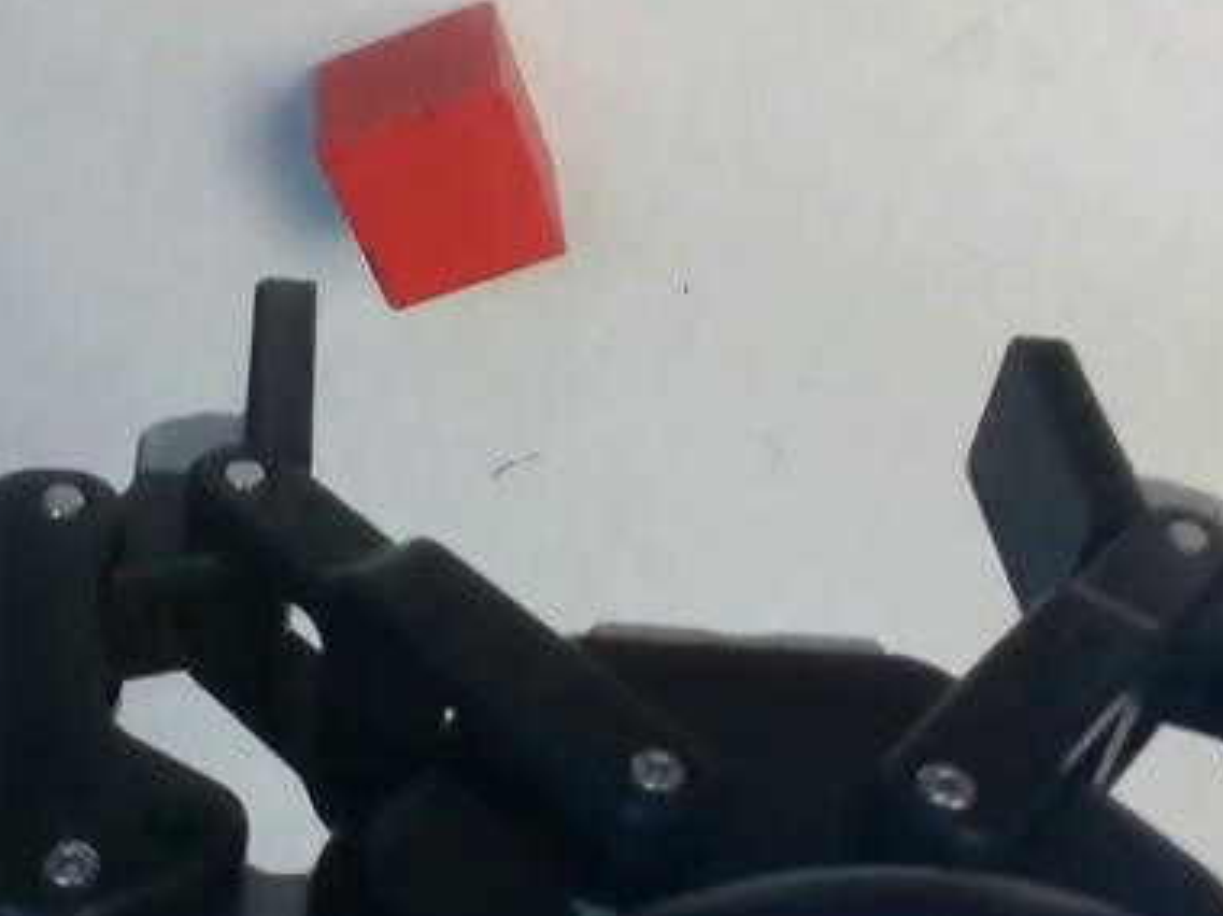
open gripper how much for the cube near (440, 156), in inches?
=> Around 2.1 inches
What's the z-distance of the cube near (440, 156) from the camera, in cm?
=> Around 47.4 centimeters
